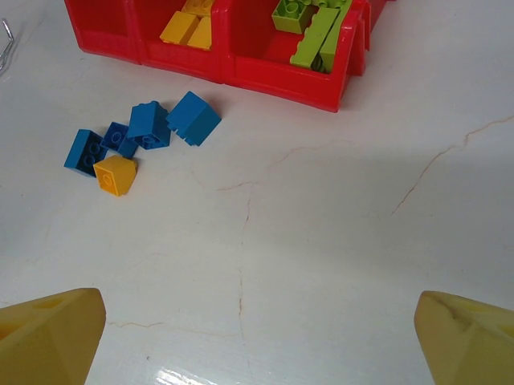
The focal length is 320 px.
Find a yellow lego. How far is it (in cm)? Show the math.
Pixel: (115, 172)
Edge pixels: (105, 189), (121, 156)
Apparent span = √((121 − 105)² + (189 − 156)²) = 37 px
Physical span ≈ 4.1 cm
Depth = focal length × physical span / apparent span = 320 × 4.1 / 37 = 35.5 cm
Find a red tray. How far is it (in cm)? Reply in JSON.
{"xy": [249, 55], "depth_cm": 31.3}
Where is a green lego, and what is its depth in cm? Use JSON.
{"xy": [291, 16], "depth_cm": 31.3}
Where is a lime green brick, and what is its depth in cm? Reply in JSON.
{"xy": [327, 52], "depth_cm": 27.2}
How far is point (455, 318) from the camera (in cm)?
7.6
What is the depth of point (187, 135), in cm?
31.3
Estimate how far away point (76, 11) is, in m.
0.386
